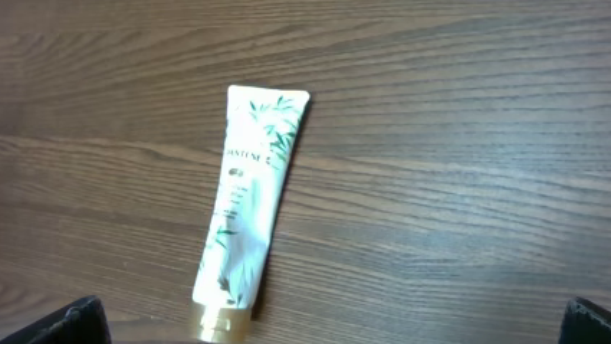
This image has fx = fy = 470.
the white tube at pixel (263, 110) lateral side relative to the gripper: left
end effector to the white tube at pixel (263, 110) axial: 31 centimeters
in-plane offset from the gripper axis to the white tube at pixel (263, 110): 6 centimeters to the left, 6 centimeters down
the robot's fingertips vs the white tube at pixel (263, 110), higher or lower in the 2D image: lower
